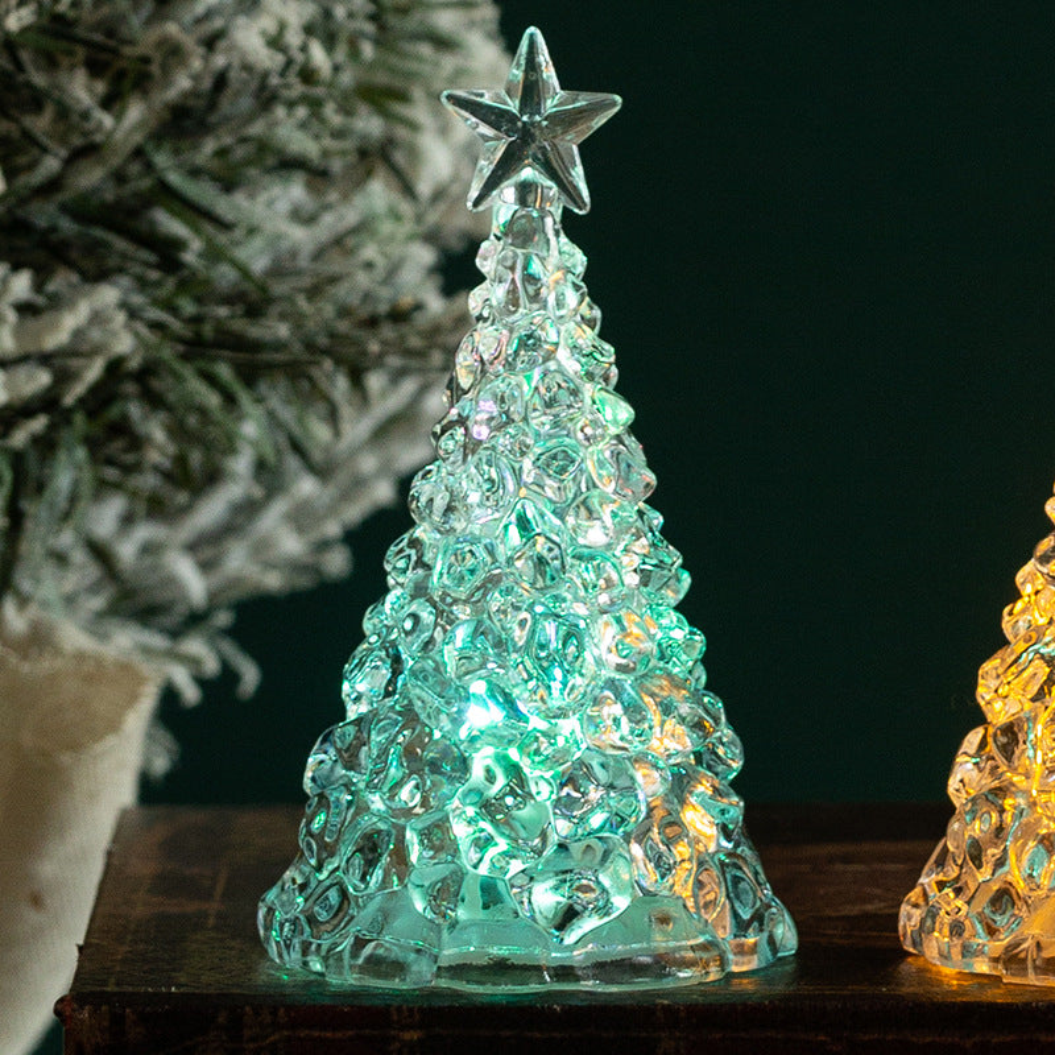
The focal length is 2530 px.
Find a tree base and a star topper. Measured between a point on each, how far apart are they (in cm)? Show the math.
Tree base: at (525, 950), depth ≈ 31.8 cm
Star topper: at (532, 125), depth ≈ 33.0 cm
Offset in the image plane ≈ 10.5 cm
Depth offset = 33.0 − 31.8 = 1.2 cm
Distance = √(offset in the image plane² + depth offset²) = √(10.5² + 1.2²) = 10.6 cm
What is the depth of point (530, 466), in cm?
32.4
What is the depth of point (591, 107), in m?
0.333
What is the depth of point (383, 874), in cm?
32.1
